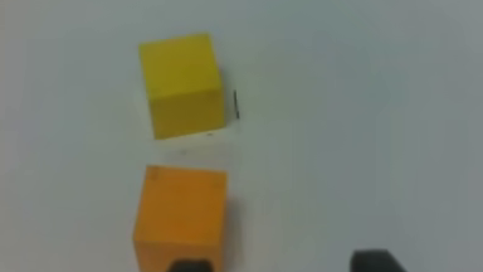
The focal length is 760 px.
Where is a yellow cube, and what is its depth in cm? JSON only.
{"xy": [180, 68], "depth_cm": 41.6}
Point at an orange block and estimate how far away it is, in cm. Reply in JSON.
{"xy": [184, 200], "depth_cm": 36.8}
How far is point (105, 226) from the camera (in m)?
0.398
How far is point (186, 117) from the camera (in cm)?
42.3
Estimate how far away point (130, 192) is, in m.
0.412
